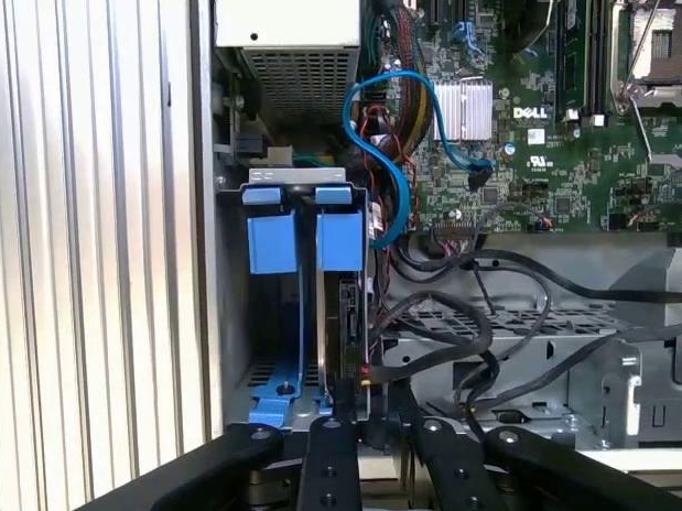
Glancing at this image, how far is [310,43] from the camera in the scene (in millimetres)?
187

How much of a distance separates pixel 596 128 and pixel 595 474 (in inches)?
12.96

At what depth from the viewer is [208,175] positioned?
0.616 feet

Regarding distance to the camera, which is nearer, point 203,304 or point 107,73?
point 203,304

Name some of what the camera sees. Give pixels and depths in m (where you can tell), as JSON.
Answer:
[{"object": "motherboard", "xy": [536, 104], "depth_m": 0.337}, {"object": "disk", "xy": [347, 317], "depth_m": 0.208}, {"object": "perforated cage", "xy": [536, 358], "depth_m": 0.267}, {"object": "black wire connector", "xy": [365, 379]}, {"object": "blue cable", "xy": [401, 185]}]

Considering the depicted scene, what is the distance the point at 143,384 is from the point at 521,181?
344mm

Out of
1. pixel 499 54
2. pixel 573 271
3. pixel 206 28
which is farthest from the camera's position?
pixel 573 271

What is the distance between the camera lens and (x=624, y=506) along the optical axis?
0.074 meters

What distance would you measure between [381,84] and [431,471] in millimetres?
277

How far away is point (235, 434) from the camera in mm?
102

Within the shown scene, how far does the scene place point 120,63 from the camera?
0.340m

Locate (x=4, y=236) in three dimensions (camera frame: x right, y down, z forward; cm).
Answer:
(-26.8, -1.5, 34.2)

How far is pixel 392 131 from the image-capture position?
0.886ft

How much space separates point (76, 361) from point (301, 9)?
32.1cm

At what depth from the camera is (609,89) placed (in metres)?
0.336

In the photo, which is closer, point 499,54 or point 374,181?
point 374,181

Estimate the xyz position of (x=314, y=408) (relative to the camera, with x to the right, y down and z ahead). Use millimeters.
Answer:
(-13, 77, 218)

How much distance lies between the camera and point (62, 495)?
351 mm
